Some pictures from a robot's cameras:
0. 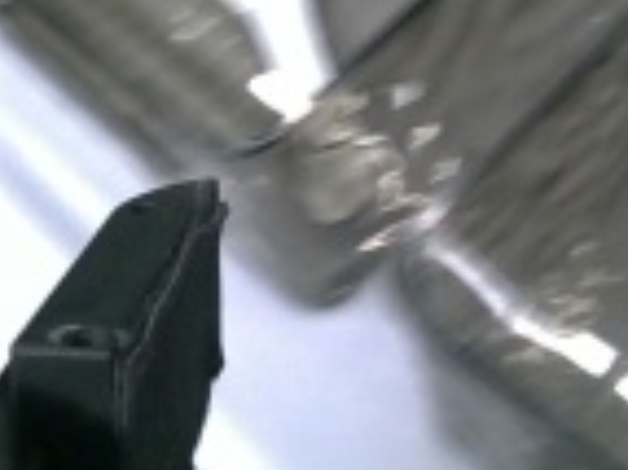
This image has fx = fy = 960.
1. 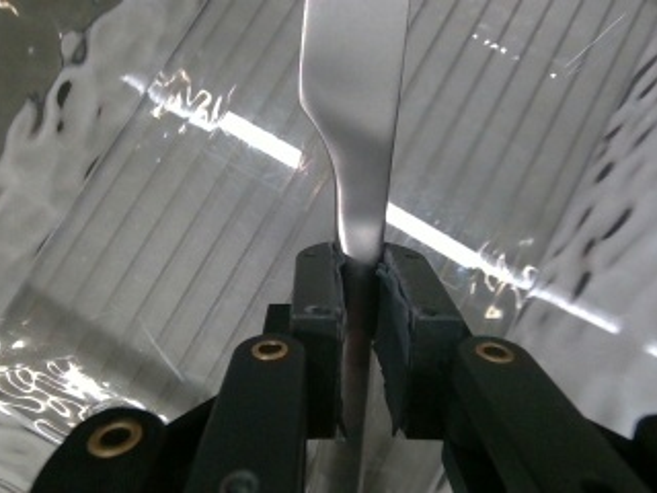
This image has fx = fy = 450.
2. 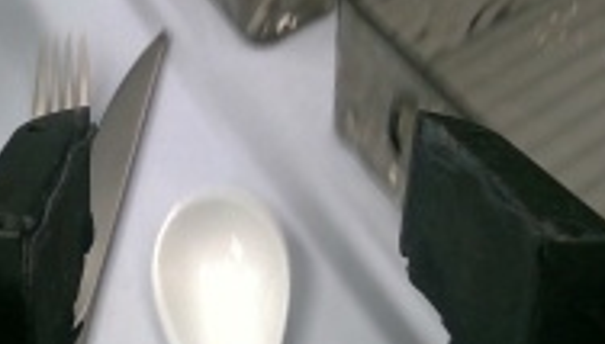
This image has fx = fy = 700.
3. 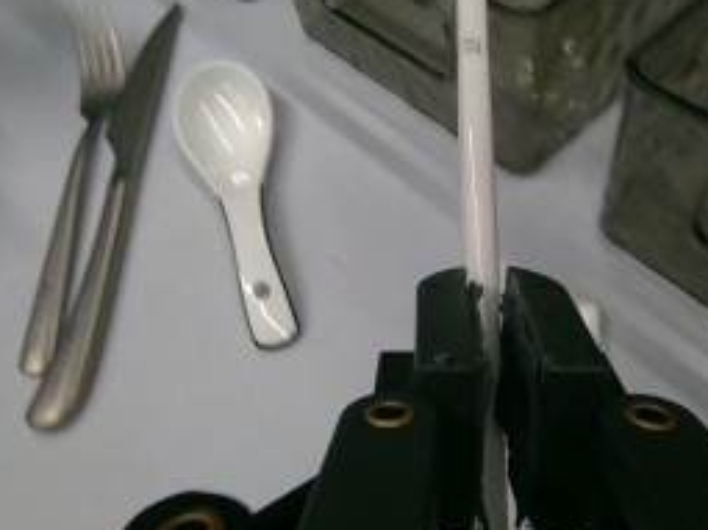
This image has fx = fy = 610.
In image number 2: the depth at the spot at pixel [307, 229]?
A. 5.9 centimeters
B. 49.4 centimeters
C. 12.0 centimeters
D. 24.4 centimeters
D. 24.4 centimeters
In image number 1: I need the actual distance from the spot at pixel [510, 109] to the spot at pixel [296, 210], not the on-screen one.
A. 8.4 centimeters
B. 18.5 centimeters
A. 8.4 centimeters
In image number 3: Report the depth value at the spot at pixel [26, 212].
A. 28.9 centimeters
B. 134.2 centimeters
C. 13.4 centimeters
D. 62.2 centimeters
A. 28.9 centimeters
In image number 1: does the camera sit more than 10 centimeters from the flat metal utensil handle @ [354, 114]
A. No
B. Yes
A. No
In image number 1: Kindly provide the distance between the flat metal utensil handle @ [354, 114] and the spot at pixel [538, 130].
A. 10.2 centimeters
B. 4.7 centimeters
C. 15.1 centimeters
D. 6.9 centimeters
A. 10.2 centimeters
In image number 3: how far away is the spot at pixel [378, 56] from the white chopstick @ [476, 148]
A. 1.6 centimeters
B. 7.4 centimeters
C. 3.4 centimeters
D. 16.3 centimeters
D. 16.3 centimeters
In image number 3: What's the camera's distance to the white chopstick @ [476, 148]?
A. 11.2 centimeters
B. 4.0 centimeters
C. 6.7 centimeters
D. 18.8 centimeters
A. 11.2 centimeters
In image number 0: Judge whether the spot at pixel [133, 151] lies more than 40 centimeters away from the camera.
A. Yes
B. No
B. No
